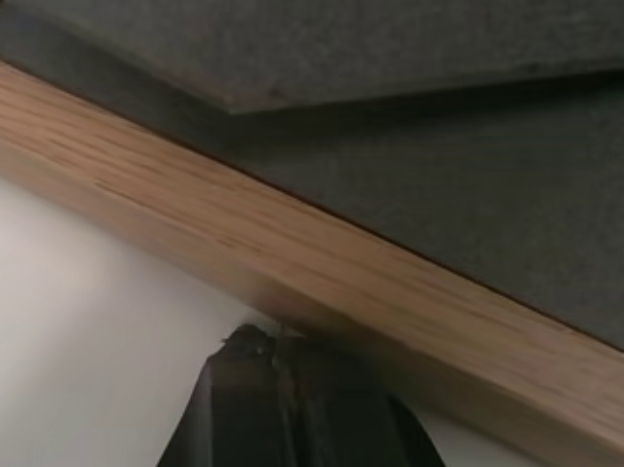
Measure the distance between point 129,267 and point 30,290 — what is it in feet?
0.046

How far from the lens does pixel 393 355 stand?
0.265 feet

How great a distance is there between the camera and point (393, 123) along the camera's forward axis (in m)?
0.086

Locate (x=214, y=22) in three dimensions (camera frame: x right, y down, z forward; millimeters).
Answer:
(-10, -22, 81)

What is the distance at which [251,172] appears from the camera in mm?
84

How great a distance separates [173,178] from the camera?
0.274 feet

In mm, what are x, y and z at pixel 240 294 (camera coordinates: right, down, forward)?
(-9, 7, 90)

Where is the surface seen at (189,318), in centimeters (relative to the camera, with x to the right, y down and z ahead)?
(-1.6, 1.1, 9.8)

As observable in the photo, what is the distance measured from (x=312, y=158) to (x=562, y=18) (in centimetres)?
2.9

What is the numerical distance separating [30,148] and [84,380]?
0.031 meters

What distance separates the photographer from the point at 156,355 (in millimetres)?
97

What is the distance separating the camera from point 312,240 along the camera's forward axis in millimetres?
81

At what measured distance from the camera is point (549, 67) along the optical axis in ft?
0.269

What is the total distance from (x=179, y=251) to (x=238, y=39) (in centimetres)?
2.4

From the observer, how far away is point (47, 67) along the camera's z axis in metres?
0.089

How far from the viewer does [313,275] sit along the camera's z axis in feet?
0.262

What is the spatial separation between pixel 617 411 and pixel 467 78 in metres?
0.036
